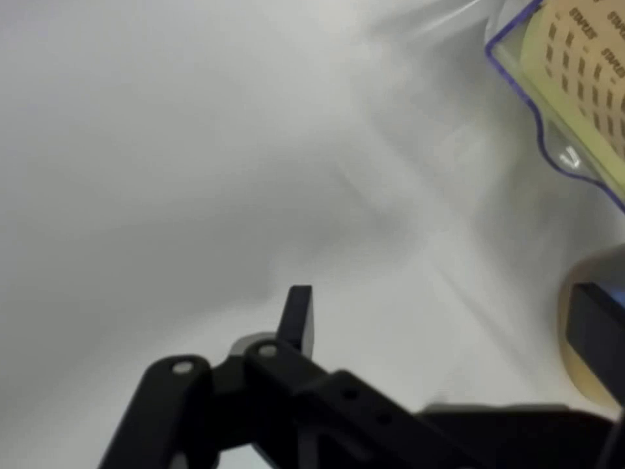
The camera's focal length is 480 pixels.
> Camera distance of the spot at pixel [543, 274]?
236 millimeters
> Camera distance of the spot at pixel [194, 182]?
181 millimeters
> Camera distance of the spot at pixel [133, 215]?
172 millimeters
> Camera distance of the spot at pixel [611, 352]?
127 millimeters
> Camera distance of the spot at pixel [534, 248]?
236 millimeters
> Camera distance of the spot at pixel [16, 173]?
162 millimeters
